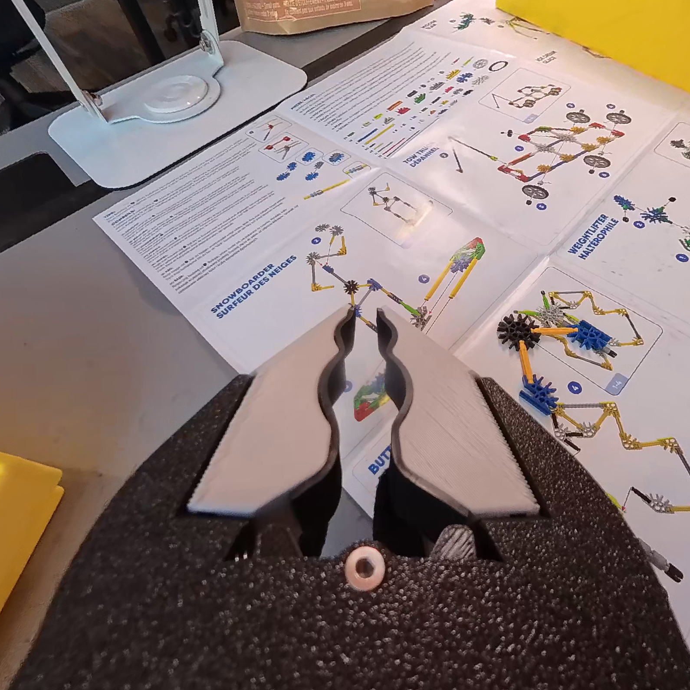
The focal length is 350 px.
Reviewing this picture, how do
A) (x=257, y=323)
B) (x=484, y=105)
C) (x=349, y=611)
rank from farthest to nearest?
1. (x=484, y=105)
2. (x=257, y=323)
3. (x=349, y=611)

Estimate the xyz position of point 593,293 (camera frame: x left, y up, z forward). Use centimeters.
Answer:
(-14.8, 3.0, 19.8)

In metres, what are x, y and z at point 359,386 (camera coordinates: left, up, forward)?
(-0.009, -0.023, 0.191)

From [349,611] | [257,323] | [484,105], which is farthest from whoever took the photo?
[484,105]

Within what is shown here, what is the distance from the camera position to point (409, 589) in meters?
0.049

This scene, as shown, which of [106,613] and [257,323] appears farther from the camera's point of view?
[257,323]

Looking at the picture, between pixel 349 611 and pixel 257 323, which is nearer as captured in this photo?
pixel 349 611

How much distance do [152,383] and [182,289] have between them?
0.068 m

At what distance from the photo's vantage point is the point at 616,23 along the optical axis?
0.958 feet

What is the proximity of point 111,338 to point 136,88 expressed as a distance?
306 millimetres

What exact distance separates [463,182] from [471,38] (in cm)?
22.1

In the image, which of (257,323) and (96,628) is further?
(257,323)

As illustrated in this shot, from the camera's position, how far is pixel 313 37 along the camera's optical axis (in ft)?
1.339

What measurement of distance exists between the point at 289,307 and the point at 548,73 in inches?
12.96

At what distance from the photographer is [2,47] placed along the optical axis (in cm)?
131.6

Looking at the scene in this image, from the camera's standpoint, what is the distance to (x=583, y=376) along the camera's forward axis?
17.5cm

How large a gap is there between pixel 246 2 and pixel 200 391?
0.459 metres

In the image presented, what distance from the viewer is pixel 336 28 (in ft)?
1.351

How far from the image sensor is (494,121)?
28.8 cm

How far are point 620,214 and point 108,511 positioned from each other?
303mm

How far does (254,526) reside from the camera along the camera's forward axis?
0.063 meters

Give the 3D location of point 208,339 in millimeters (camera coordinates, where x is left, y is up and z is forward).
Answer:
(83, 3, 221)

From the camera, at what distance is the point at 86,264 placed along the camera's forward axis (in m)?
0.270
